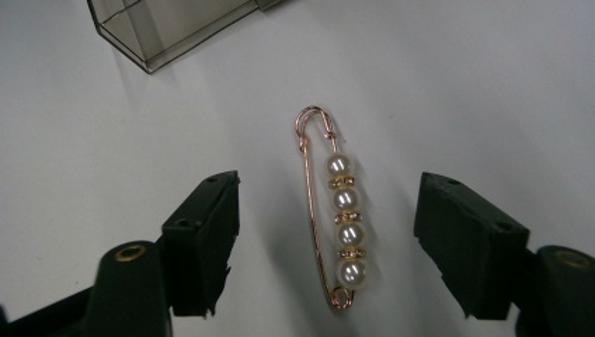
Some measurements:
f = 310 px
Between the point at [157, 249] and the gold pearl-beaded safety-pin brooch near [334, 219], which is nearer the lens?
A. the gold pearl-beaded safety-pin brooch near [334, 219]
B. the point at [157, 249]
B
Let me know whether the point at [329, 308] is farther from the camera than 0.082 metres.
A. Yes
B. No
A
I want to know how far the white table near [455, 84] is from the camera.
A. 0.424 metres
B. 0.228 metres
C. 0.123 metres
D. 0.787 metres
C
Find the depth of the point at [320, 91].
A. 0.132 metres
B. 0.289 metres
A
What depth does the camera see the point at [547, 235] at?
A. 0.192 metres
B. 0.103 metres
B
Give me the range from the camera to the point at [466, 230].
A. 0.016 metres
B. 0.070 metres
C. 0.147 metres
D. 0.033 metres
B
